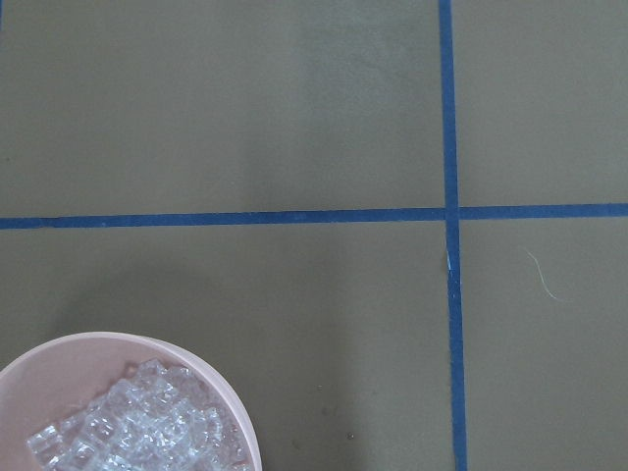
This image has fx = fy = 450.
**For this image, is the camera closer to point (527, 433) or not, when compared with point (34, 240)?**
yes

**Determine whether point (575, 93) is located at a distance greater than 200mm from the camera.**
yes

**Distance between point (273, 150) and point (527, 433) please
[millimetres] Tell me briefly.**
The actual distance between point (273, 150) and point (527, 433) is close to 296mm.

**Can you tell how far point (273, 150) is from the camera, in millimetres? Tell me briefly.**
Looking through the camera, point (273, 150) is about 380mm away.

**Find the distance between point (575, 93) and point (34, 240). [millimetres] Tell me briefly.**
As the crow flies, point (575, 93) to point (34, 240) is 467mm.

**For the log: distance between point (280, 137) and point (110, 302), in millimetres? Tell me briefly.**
The vector from point (280, 137) to point (110, 302) has a length of 200mm.

